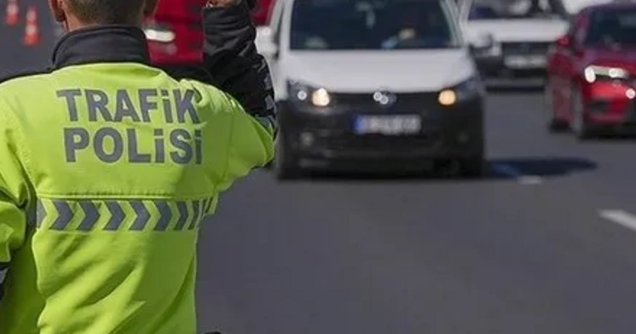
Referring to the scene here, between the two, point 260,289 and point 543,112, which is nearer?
point 260,289

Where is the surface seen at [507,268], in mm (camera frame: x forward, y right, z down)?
(14979, 1063, 567)

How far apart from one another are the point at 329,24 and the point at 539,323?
1005cm

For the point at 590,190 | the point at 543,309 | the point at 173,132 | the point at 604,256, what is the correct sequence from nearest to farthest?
the point at 173,132
the point at 543,309
the point at 604,256
the point at 590,190

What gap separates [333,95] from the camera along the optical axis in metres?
21.1

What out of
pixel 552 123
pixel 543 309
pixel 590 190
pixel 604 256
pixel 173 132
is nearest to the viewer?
pixel 173 132

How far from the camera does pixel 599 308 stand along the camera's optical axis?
1309cm

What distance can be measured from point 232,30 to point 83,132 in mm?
630

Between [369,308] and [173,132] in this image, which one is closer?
[173,132]

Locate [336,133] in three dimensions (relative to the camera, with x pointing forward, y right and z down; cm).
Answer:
(2092, 14, -26)

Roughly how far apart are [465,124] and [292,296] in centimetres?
751

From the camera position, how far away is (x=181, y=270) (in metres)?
4.69

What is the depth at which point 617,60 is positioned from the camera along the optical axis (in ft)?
85.2

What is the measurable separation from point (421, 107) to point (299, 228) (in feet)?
12.4

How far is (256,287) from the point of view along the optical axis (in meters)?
14.1

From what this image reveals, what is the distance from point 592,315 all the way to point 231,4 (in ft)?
25.9

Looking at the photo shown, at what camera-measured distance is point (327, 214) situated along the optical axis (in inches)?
728

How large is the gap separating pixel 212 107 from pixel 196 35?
97.6ft

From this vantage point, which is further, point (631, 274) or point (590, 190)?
point (590, 190)

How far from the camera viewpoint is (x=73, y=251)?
4.57m

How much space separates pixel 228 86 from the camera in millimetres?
5104

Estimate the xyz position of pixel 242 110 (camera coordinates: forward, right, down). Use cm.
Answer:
(493, -14, -10)

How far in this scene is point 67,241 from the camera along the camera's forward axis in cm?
457
